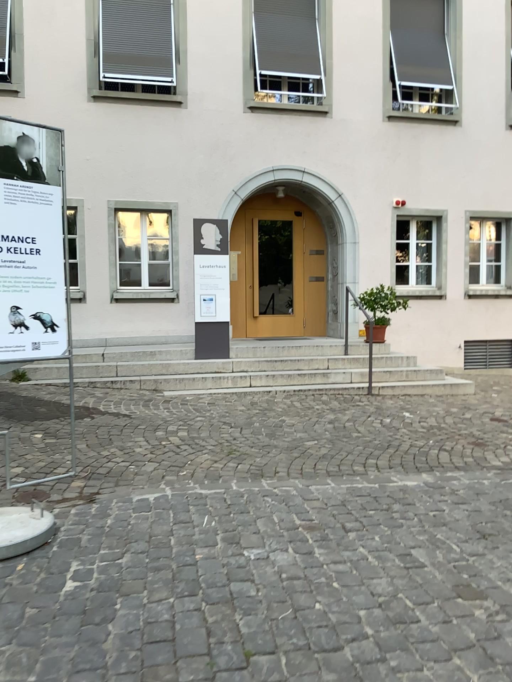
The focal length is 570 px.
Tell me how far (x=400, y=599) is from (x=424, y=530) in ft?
2.96

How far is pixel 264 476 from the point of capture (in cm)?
429

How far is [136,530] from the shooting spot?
3170 millimetres

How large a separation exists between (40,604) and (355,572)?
4.62ft

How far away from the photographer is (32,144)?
312cm

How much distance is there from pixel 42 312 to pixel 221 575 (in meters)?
1.71

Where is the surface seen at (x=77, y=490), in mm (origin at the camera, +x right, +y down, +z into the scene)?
(-1194, 1055, 3818)

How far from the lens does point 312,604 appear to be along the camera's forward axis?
2381 mm

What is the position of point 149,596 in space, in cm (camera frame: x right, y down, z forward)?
(-45, 113, 243)

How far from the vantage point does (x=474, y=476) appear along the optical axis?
4.39 m

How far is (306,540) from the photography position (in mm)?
3092

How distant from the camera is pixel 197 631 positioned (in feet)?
7.11

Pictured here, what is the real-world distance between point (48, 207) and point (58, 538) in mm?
1815

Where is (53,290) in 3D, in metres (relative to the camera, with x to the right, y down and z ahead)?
(-1.14, -0.24, 3.20)

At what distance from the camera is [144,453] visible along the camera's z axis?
15.6ft

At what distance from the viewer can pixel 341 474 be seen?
4.44 meters
